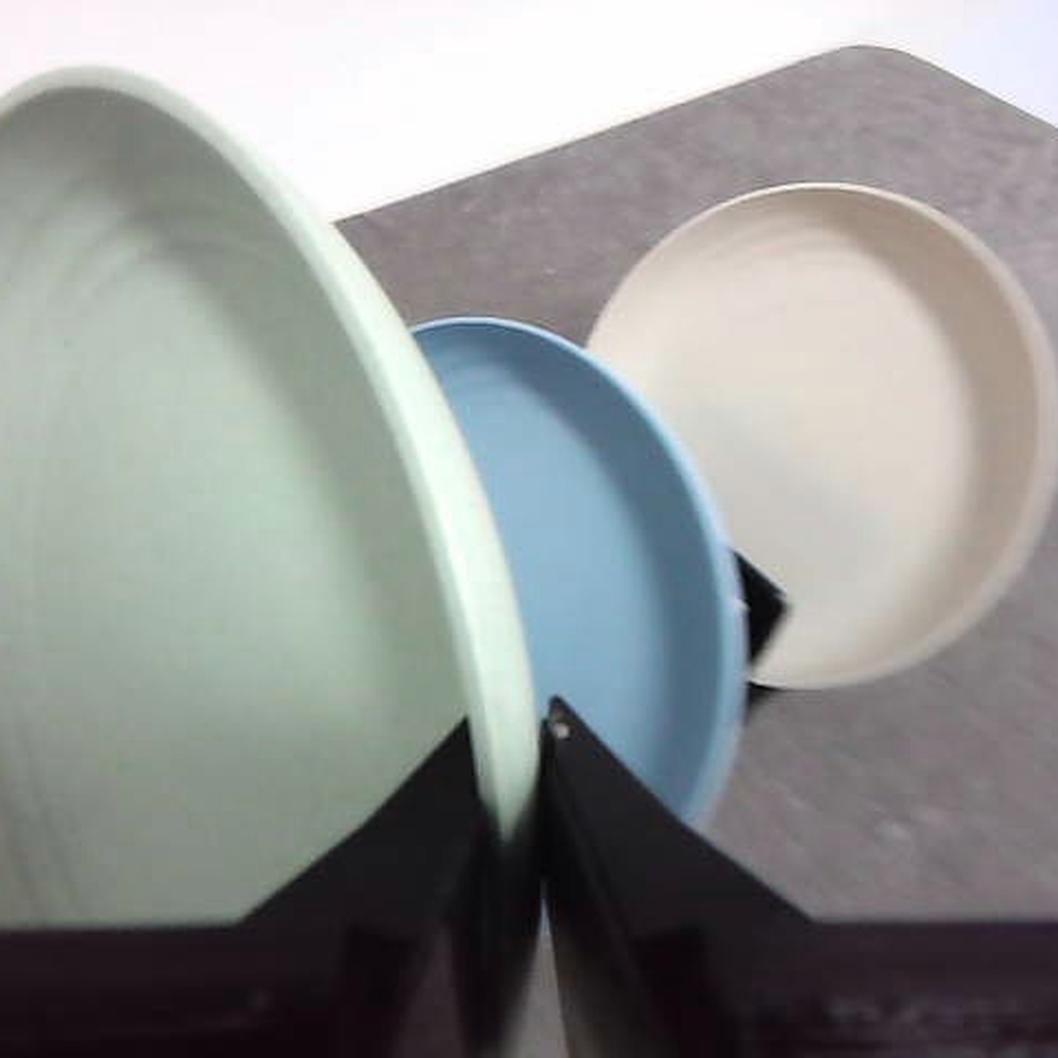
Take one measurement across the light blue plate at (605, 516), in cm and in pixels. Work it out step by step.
Actual size ≈ 14.9 cm
Opposite edges: (534, 329), (698, 818)
Size in pixels = sqrt((698 - 534)^2 + (818 - 329)^2) = 516 px
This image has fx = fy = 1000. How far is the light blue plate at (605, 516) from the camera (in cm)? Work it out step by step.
Distance from the camera = focal length * actual size / size in pixels = 1000 * 14.9 / 516 = 28.9 cm
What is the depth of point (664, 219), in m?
0.683
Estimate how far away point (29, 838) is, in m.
0.215
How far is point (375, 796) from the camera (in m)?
0.152
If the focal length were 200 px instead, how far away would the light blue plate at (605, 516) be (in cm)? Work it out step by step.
Distance from the camera = focal length * actual size / size in pixels = 200 * 14.9 / 516 = 5.8 cm
